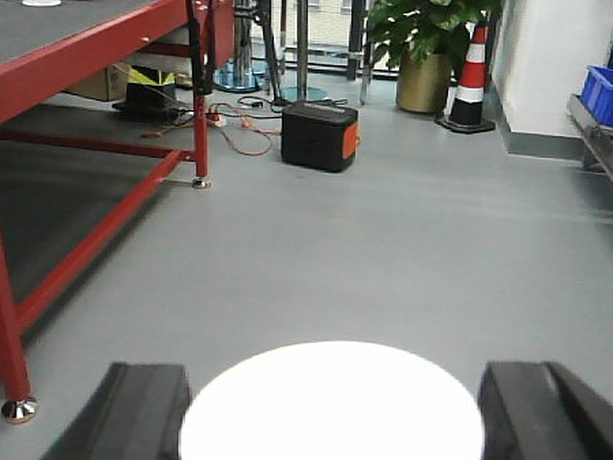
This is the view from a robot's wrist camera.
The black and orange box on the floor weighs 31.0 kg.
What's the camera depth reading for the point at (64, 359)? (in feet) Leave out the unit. 5.8
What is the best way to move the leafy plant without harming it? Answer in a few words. Hold the pot, not the leaves.
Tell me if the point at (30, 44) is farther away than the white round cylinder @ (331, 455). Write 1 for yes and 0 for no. 1
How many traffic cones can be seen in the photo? There is one traffic cone.
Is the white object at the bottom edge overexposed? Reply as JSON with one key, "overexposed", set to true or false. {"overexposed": true}
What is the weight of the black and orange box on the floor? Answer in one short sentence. The box weighs 31.0 kg.
